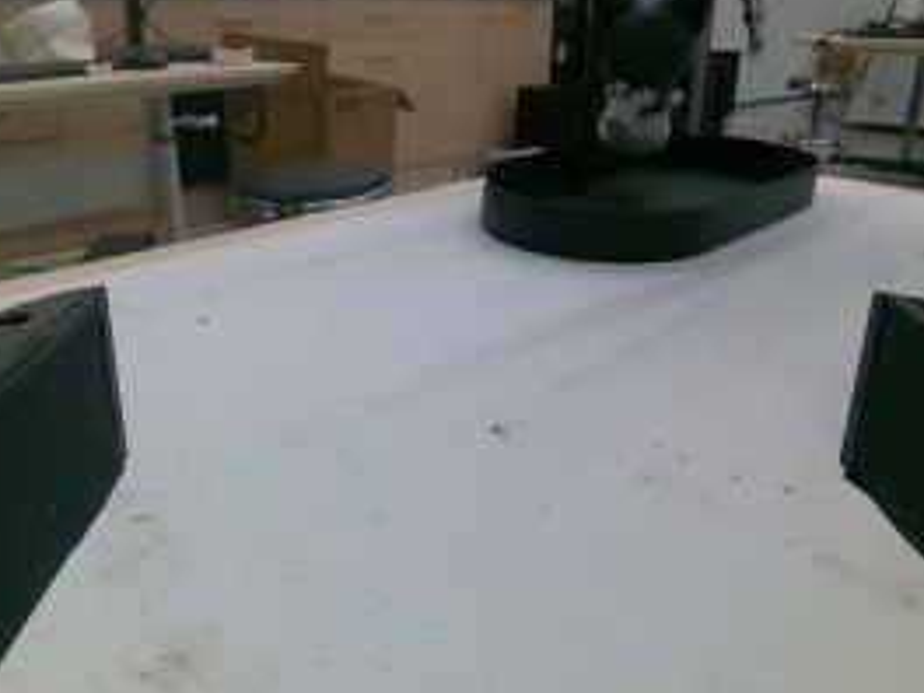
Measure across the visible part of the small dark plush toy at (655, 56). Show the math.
Real size ≈ 5.8 cm
Endpoints: (606, 40), (686, 66)
Apparent size = √((686 − 606)² + (66 − 40)²) = 84 px
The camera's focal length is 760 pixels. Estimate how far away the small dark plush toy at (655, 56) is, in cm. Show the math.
Depth = focal length × real size ÷ apparent size = 760 × 5.8 ÷ 84 = 52.5 cm
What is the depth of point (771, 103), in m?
4.400
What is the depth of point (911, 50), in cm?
172.4
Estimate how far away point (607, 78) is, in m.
0.557
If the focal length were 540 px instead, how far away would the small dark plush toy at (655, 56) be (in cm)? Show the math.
Depth = focal length × real size ÷ apparent size = 540 × 5.8 ÷ 84 = 37.3 cm
